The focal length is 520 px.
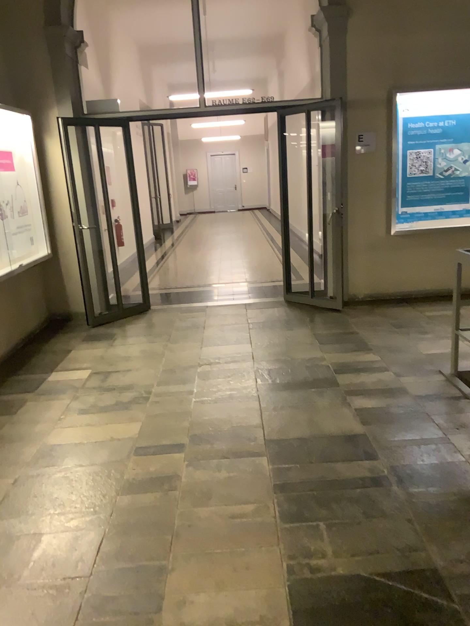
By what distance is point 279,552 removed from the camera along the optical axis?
2.11m

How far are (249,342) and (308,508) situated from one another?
2.43 meters

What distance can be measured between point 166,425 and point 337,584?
5.19 feet

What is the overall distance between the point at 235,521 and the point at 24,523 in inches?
38.5

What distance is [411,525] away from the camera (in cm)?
221

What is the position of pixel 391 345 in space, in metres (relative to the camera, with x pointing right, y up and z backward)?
(1.35, -0.33, -4.45)

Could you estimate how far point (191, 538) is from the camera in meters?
2.22

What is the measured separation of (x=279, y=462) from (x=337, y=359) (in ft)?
5.22

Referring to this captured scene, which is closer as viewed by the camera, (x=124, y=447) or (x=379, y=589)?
(x=379, y=589)

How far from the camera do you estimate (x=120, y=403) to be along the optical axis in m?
3.63

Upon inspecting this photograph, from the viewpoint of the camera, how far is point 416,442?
286cm

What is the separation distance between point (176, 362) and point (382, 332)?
6.21 ft

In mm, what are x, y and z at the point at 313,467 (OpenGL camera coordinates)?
(412, -835, -2701)

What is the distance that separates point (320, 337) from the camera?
473 centimetres

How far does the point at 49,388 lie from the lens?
398 centimetres

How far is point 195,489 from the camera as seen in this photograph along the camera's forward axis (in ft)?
8.46

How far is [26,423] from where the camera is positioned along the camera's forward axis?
11.2ft

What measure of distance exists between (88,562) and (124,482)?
0.58 meters

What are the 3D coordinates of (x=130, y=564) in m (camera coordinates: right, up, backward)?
(-0.42, -1.04, -2.09)
